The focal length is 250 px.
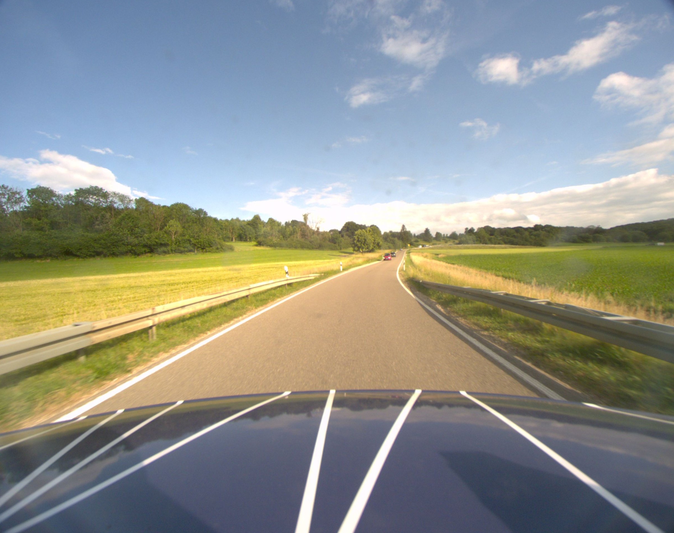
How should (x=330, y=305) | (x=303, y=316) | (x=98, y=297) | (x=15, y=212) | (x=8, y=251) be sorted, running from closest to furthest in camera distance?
1. (x=303, y=316)
2. (x=330, y=305)
3. (x=98, y=297)
4. (x=8, y=251)
5. (x=15, y=212)

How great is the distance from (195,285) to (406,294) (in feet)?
96.2

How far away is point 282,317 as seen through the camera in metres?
7.42

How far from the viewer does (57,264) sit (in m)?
68.1

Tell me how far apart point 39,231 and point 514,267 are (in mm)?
128726

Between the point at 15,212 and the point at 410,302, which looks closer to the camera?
the point at 410,302

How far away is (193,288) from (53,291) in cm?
1766

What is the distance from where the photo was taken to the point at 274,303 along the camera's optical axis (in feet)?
31.0

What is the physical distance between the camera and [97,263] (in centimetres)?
7096

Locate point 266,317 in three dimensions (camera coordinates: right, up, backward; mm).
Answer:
(-2070, -1481, -7435)

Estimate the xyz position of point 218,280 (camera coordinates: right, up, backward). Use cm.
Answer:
(-1718, -191, -3638)

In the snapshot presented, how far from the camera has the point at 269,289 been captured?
32.9 feet

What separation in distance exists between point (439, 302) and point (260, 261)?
229 ft

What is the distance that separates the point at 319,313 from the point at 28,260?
371 ft

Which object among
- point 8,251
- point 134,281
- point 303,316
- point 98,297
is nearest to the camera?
point 303,316

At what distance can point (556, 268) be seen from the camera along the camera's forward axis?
4308cm

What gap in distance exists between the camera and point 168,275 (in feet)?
144

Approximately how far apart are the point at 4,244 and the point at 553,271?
130 metres

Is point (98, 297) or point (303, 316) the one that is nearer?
point (303, 316)

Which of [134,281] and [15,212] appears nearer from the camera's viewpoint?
[134,281]

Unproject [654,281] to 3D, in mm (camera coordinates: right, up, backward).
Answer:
(34886, -1607, -28535)

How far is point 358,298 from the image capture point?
34.6 feet

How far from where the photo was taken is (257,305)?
8678 millimetres
